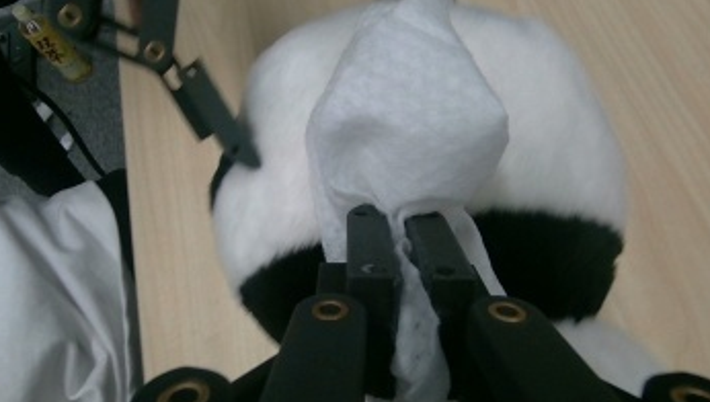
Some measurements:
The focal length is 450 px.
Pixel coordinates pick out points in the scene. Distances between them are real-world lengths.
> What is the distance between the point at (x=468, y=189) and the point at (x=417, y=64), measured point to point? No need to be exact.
1 inch
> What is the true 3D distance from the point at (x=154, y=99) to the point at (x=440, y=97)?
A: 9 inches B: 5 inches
A
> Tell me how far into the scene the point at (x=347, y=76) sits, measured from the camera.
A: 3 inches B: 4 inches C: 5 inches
B
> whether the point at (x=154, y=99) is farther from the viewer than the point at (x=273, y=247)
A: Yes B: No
A
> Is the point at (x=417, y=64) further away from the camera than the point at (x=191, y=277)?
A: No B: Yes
A
